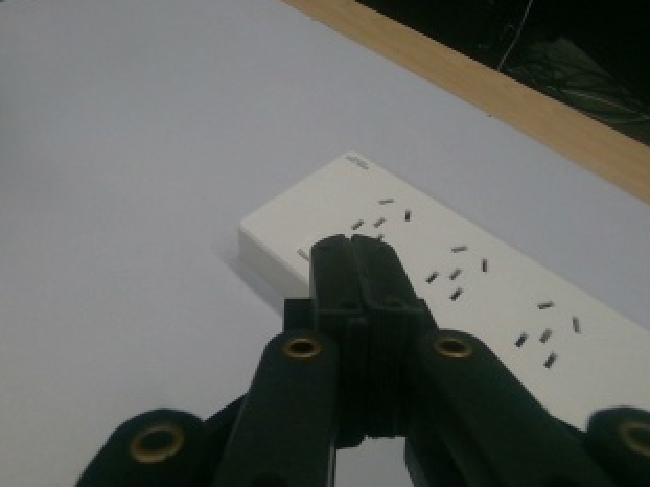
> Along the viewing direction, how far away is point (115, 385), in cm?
18.6 cm
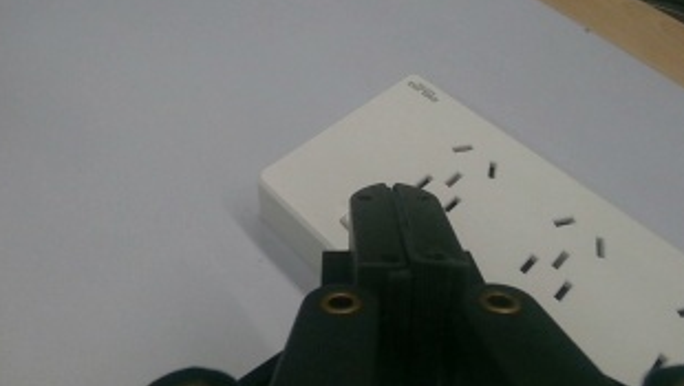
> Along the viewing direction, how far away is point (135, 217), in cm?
18.3 cm
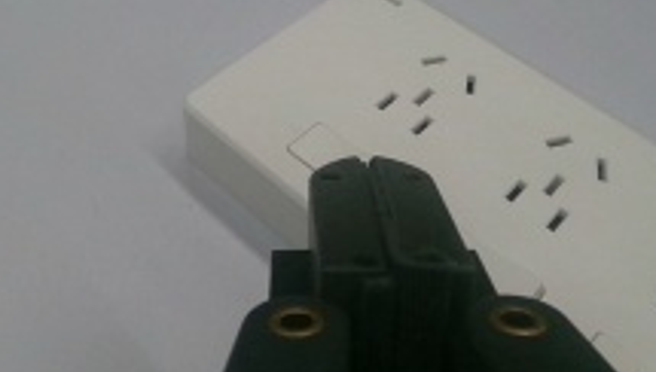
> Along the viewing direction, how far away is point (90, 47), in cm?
22.9 cm
